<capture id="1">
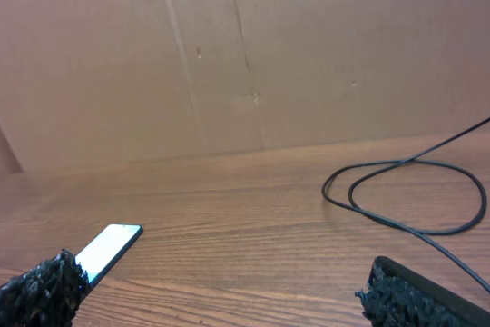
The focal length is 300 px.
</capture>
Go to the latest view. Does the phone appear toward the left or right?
Left
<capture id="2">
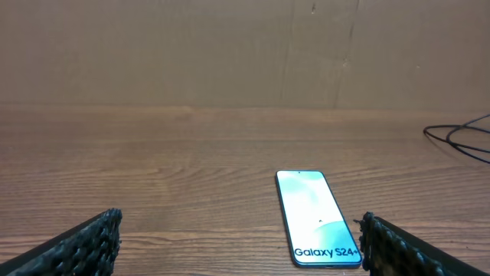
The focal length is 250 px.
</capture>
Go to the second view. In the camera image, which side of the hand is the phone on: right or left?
Right
